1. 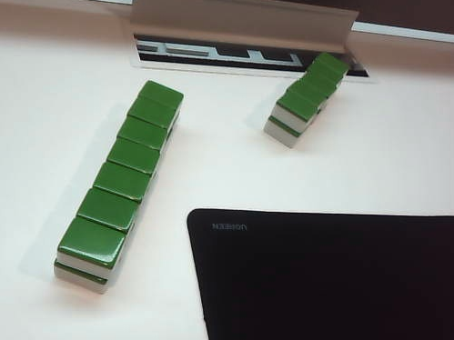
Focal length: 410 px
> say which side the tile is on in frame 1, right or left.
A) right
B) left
B) left
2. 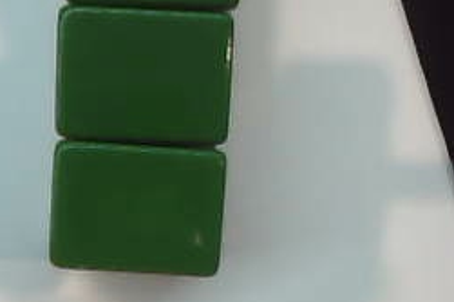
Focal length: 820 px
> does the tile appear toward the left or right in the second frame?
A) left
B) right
A) left
